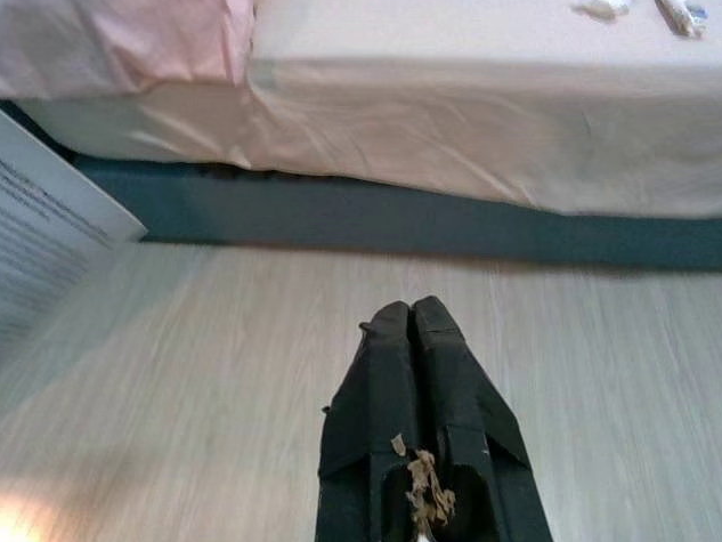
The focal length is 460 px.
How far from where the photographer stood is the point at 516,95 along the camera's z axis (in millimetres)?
630

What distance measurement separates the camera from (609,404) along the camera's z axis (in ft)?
2.580

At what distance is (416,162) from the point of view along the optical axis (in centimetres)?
71.2

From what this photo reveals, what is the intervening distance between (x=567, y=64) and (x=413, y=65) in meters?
0.204

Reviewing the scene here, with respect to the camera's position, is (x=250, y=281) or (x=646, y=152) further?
(x=250, y=281)

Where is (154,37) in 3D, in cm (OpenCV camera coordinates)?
(-27.4, -31.0, 60.9)

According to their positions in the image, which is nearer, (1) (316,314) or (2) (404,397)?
(2) (404,397)

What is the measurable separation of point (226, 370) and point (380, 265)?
368 millimetres

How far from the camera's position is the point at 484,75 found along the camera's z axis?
24.78 inches

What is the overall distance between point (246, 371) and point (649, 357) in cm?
73.4

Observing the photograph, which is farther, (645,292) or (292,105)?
(645,292)

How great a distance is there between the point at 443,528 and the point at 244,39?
26.20 inches

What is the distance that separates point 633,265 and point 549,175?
0.336m

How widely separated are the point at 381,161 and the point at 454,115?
131 millimetres

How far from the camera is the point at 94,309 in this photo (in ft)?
3.098

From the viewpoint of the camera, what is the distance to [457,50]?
62.0cm

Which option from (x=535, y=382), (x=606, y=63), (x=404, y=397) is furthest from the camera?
(x=535, y=382)

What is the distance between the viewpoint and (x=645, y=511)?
27.00 inches

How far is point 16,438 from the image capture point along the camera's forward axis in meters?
0.785

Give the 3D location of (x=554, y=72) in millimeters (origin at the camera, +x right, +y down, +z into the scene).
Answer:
(262, -268, 619)

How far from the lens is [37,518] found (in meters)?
0.698

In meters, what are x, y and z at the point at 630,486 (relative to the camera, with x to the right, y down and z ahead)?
(0.412, 0.330, 0.708)

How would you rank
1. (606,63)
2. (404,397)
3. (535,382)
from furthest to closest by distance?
(535,382) → (606,63) → (404,397)
